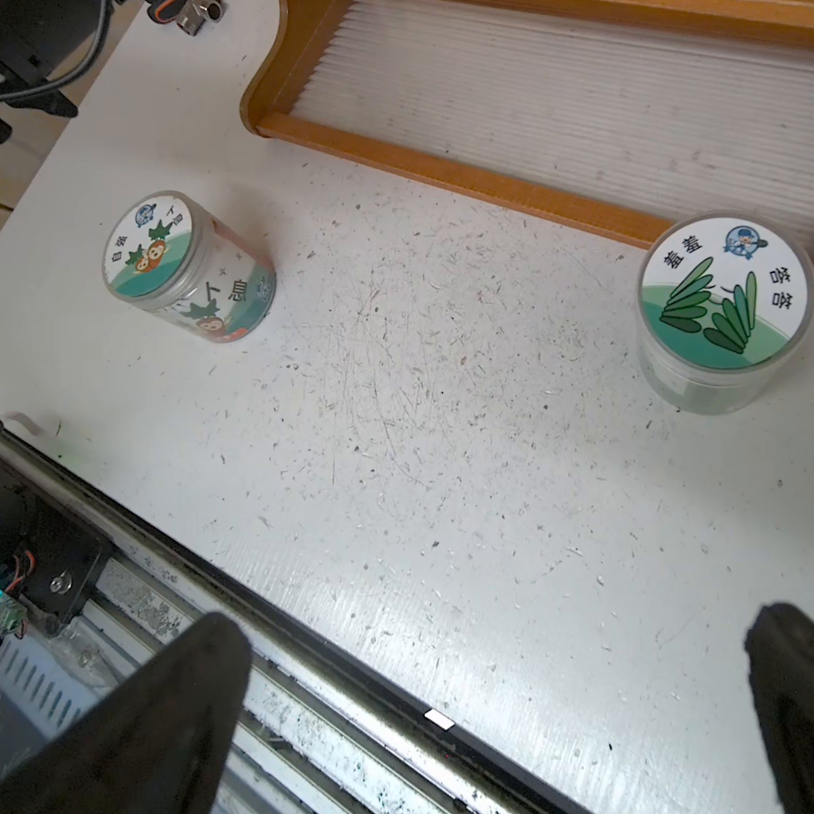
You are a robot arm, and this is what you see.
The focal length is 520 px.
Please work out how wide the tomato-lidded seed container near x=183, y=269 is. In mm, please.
about 78 millimetres
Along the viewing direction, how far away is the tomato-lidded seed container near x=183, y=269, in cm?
about 36.3 centimetres
